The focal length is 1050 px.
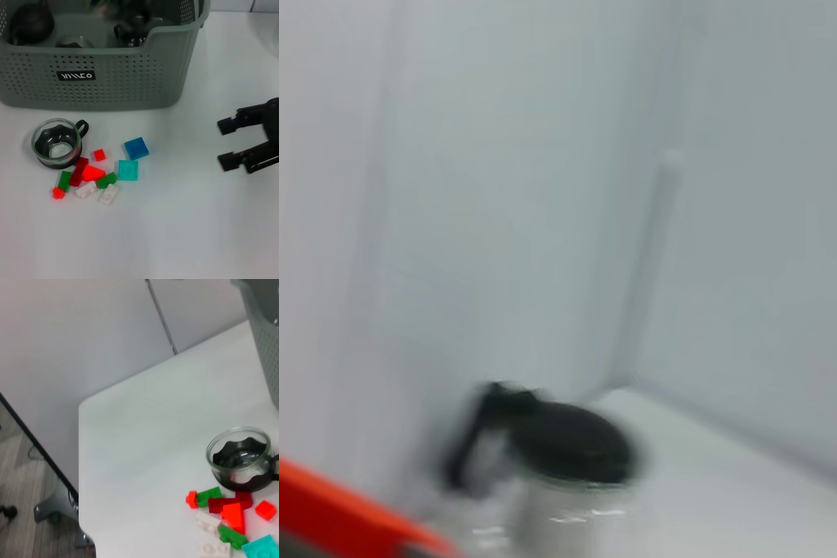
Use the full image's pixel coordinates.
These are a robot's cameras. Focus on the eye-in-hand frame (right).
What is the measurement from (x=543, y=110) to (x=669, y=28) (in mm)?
181

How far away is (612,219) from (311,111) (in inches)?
14.94

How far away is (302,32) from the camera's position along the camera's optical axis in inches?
18.21

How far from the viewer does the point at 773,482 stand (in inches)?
32.82

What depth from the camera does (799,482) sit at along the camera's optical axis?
84.2 centimetres

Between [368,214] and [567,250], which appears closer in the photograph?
[368,214]

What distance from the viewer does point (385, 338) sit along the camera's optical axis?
602mm

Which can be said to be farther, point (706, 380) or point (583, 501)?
point (706, 380)

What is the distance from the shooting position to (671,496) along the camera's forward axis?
30.88 inches

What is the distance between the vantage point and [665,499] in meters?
0.778

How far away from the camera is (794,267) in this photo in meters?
0.850

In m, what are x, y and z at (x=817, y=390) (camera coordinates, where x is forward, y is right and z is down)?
(0.867, 0.212, 0.091)

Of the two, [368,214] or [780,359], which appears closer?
[368,214]

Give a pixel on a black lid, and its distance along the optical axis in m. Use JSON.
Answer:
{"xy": [574, 442], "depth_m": 0.625}

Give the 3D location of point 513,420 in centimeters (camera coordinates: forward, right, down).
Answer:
(64.9, -2.7, 8.6)

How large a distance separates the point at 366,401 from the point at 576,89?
0.250m

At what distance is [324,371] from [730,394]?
1.430 ft

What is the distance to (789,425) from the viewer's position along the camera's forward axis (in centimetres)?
88.4
